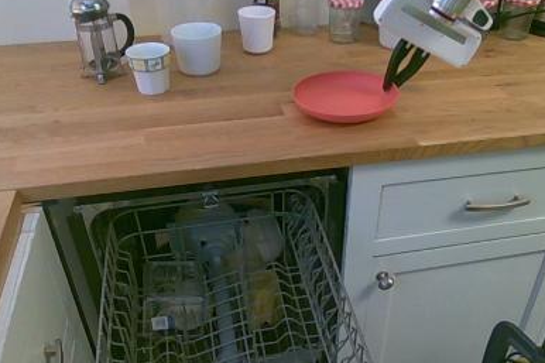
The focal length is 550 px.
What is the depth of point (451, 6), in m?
0.913
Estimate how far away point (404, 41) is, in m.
0.975
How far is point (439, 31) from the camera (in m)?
0.964
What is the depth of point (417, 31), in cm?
95.9
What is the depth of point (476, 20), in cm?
94.2
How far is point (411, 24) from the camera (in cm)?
95.0
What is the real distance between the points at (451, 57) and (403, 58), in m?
0.087
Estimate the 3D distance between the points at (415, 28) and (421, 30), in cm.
1.1
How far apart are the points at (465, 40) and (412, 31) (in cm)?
10.1
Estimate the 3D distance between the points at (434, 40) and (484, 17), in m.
0.089
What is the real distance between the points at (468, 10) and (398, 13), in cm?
11.4
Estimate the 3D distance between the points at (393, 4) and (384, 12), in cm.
1.7
